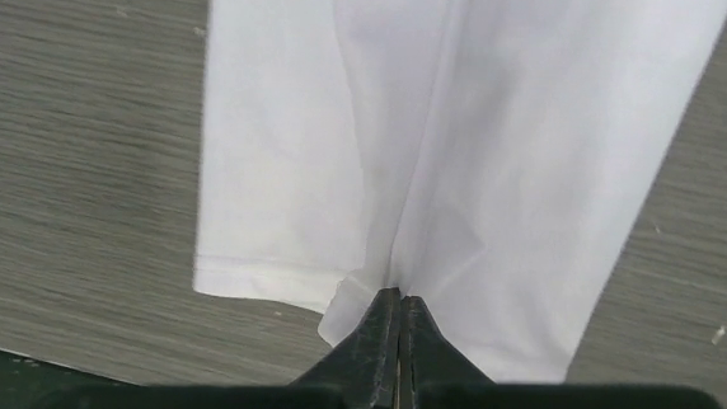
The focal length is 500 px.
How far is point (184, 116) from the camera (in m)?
0.212
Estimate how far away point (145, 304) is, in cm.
23.7
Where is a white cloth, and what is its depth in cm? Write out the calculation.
Location: (441, 122)
Edges: (203, 141), (659, 164)
Span in pixels = √((659 - 203)² + (164 - 141)²) = 457 px
Physical span ≈ 18.8 cm
Depth = focal length · physical span / span in pixels = 500 · 18.8 / 457 = 20.6 cm
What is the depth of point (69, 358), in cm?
25.0
